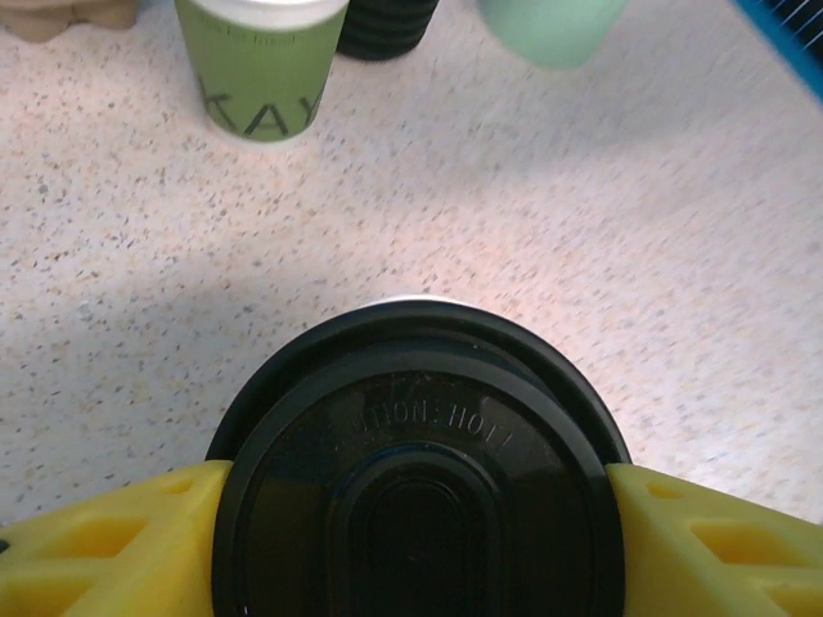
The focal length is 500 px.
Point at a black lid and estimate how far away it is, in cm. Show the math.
Position in the image: (413, 476)
Endpoints: (234, 458), (626, 458)
Size in the image = 626 - 234 = 392 px
Actual size ≈ 7.2 cm
Depth = focal length * actual size / size in the image = 500 * 7.2 / 392 = 9.2 cm
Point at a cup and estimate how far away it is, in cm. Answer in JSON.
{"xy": [261, 54], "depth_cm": 21.7}
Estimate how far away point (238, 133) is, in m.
0.269
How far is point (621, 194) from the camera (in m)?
0.359
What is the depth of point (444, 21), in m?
0.381
